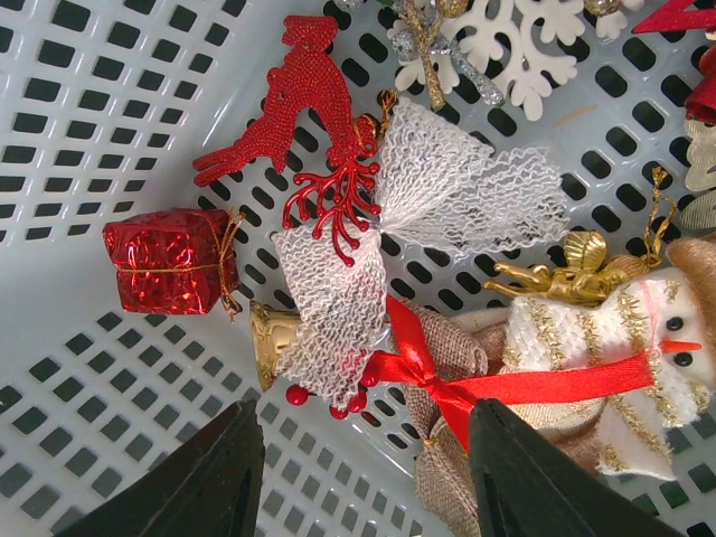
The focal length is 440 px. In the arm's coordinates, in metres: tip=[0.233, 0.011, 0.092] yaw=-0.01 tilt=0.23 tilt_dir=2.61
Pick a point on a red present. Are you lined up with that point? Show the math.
Red present: pixel (172, 256)
Where the gripper would land: (399, 310)
Gap right in the image ≈ -0.074 m
Gap up in the image ≈ 0.019 m
Image right, in the arm's axes = (cos(yaw), sin(yaw)) = (cos(-0.01), sin(-0.01)) = (1.000, -0.010)
Image up, in the arm's axes = (-sin(yaw), cos(yaw)) = (0.010, 1.000)
Move = gap right * image right + gap up * image up = -0.074 * (1.000, -0.010) + 0.019 * (0.010, 1.000) = (-0.074, 0.020) m
Goal = tip + move = (0.233, 0.011) + (-0.074, 0.020) = (0.159, 0.031) m
Distance to move = sqrt((-0.074)^2 + 0.020^2) = 0.077 m
Lined up (within 0.02 m)? 0.077 >= 0.02, so no
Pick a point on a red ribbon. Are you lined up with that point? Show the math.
Red ribbon: pixel (411, 366)
Where the gripper would land: (399, 310)
Gap right in the image ≈ 0.005 m
Gap up in the image ≈ -0.017 m
Image right, in the arm's axes = (cos(yaw), sin(yaw)) = (cos(-0.01), sin(-0.01)) = (1.000, -0.010)
Image up, in the arm's axes = (-sin(yaw), cos(yaw)) = (0.010, 1.000)
Move = gap right * image right + gap up * image up = 0.005 * (1.000, -0.010) + (-0.017) * (0.010, 1.000) = (0.005, -0.017) m
Goal = tip + move = (0.233, 0.011) + (0.005, -0.017) = (0.238, -0.006) m
Distance to move = sqrt(0.005^2 + (-0.017)^2) = 0.018 m
Lined up (within 0.02 m)? 0.018 < 0.02, so yes
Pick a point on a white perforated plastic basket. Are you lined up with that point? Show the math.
White perforated plastic basket: pixel (120, 90)
Where the gripper would land: (399, 310)
Gap right in the image ≈ -0.080 m
Gap up in the image ≈ 0.071 m
Image right, in the arm's axes = (cos(yaw), sin(yaw)) = (cos(-0.01), sin(-0.01)) = (1.000, -0.010)
Image up, in the arm's axes = (-sin(yaw), cos(yaw)) = (0.010, 1.000)
Move = gap right * image right + gap up * image up = -0.080 * (1.000, -0.010) + 0.071 * (0.010, 1.000) = (-0.079, 0.072) m
Goal = tip + move = (0.233, 0.011) + (-0.079, 0.072) = (0.154, 0.083) m
Distance to move = sqrt((-0.079)^2 + 0.072^2) = 0.107 m
Lined up (within 0.02 m)? 0.107 >= 0.02, so no
